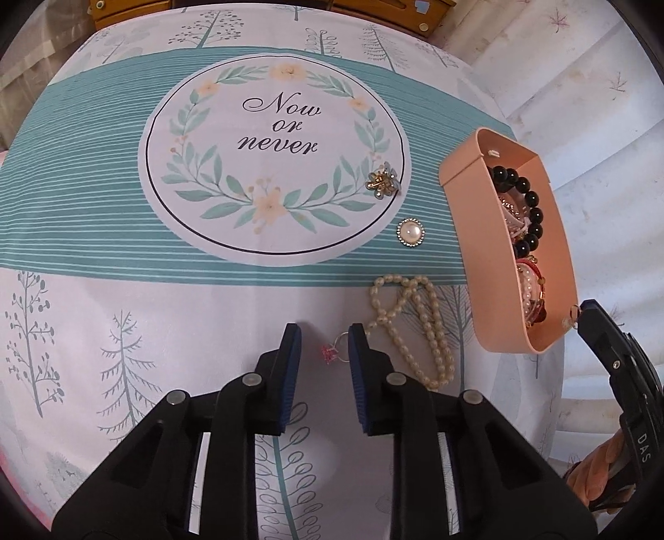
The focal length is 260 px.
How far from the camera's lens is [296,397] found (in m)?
0.122

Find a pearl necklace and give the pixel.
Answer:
[415,320]

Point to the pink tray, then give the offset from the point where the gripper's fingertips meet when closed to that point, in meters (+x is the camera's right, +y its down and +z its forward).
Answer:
(461,232), offset (0.103, -0.057, 0.043)

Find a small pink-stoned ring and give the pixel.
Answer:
[334,351]

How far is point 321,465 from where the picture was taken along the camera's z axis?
0.114m

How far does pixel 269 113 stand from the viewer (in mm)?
161

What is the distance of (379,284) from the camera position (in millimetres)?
147

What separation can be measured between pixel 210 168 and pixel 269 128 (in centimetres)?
5.1

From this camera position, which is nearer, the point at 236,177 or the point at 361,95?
the point at 236,177

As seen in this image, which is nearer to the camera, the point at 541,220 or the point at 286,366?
the point at 286,366

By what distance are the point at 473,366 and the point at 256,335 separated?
0.509 ft

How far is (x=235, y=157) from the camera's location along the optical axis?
5.75 inches

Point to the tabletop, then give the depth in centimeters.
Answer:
(124, 290), 11.0 centimeters

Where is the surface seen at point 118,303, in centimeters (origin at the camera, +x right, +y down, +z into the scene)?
(-11.7, 2.4, 10.7)

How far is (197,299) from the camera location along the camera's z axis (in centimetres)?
12.1

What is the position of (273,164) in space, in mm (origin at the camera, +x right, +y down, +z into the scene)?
(-33, -62, 152)

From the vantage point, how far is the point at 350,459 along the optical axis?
0.391ft

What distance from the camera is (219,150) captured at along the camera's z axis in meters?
0.144

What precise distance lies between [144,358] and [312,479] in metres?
0.119

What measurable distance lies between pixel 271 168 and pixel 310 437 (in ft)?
0.531

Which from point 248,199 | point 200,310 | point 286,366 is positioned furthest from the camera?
point 248,199
